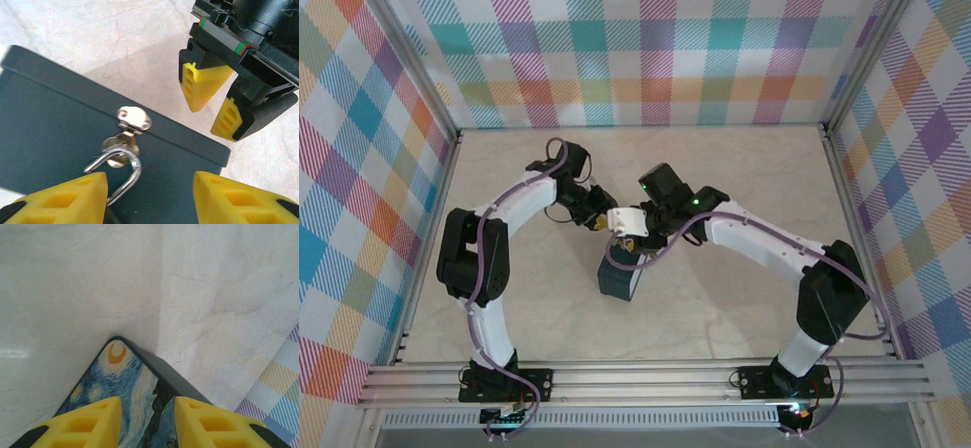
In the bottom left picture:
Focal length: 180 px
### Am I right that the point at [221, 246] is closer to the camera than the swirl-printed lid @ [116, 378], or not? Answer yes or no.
no

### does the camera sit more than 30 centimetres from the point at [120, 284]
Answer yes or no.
no

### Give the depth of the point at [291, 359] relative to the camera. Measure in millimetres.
That's 598 millimetres.

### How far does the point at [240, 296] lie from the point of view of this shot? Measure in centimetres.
Around 26.4 centimetres.

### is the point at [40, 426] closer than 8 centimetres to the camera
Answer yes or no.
yes

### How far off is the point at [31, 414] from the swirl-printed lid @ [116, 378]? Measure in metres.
It comes to 0.087 metres.

